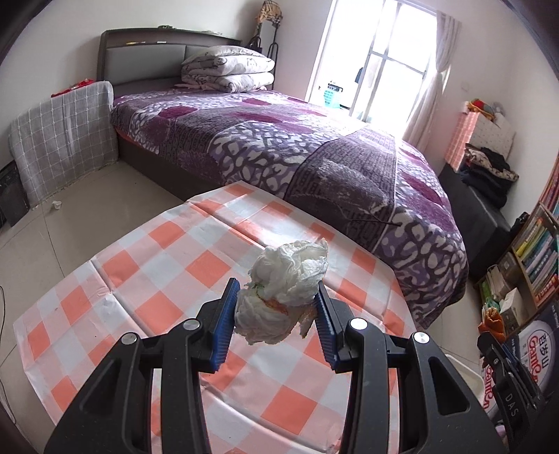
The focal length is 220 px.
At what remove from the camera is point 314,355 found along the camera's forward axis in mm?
270

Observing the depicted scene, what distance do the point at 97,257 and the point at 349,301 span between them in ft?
1.516

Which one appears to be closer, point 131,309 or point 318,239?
point 131,309

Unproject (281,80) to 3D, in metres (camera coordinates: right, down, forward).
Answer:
(0.080, -1.865, 2.183)

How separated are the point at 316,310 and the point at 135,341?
0.083 m

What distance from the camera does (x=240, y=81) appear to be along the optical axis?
4.341ft

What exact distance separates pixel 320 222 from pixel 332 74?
2.510 m

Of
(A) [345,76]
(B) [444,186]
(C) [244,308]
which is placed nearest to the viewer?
(C) [244,308]

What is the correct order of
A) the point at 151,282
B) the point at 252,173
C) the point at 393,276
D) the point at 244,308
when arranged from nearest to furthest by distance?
the point at 244,308 < the point at 151,282 < the point at 393,276 < the point at 252,173

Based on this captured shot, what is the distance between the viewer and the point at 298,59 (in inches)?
76.43

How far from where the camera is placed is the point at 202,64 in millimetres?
1185

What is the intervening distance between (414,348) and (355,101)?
2630 millimetres

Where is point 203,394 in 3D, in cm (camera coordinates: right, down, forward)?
(-8.9, 20.3, 20.0)

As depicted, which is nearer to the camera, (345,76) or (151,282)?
(151,282)

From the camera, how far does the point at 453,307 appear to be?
713mm

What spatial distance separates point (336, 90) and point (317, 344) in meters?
2.735

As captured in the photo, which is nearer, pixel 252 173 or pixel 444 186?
pixel 252 173

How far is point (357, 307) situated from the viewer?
0.338 m

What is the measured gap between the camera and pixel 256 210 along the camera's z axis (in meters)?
0.475

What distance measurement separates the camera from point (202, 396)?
19.7 centimetres

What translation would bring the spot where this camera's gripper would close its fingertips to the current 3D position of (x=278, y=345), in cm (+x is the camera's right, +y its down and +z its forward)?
(0.4, 12.6, 14.4)

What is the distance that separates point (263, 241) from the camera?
40.1 centimetres

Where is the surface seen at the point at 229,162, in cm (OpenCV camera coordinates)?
(-13.4, -19.9, 59.6)

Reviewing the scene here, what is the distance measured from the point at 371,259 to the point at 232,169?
444 mm

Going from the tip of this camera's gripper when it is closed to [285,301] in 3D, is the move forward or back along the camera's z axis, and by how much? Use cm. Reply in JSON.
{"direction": "back", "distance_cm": 3.5}

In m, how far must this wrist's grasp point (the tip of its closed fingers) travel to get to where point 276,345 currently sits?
0.190

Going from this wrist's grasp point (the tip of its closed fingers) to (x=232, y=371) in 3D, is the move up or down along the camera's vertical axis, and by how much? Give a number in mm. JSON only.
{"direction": "down", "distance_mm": 147}
